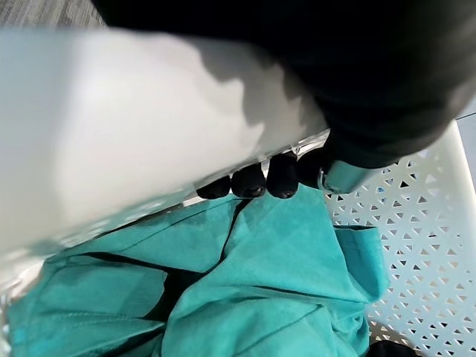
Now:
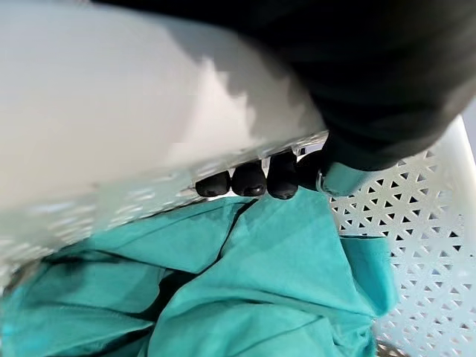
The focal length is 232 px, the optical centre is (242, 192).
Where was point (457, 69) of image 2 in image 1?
on the gripper
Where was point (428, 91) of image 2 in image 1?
on the gripper
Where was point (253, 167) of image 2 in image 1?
on the gripper
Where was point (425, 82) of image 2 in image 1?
on the gripper
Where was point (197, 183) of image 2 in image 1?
on the gripper
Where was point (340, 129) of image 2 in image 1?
on the gripper
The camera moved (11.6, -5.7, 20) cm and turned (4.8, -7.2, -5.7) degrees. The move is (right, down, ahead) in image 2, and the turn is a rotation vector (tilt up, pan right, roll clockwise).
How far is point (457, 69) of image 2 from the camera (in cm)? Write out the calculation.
In image 1: it moves with the camera, so can't triangulate
Depth: about 4.2 cm
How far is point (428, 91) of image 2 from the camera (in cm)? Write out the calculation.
In image 1: it moves with the camera, so can't triangulate
Depth: about 4.6 cm
